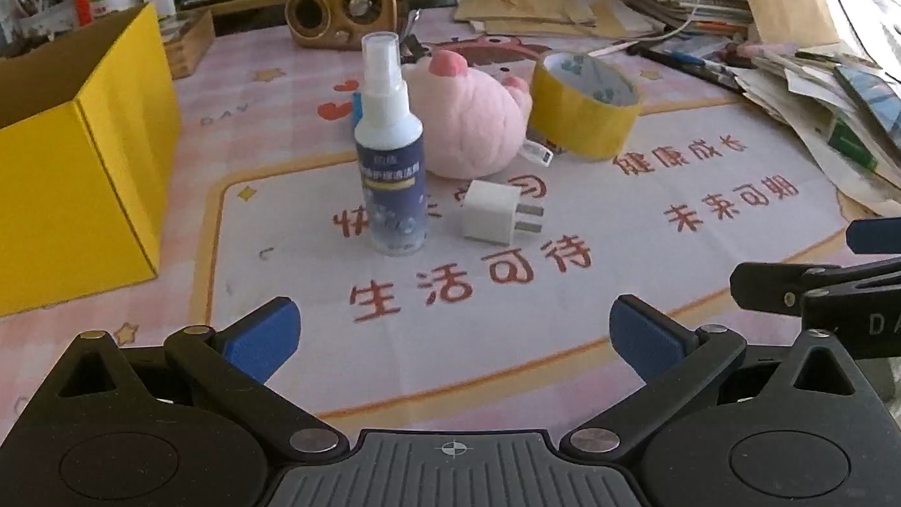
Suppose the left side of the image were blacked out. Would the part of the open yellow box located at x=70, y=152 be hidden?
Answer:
yes
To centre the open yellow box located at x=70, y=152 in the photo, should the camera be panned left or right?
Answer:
left
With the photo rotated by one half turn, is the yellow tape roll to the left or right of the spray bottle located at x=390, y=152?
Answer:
left
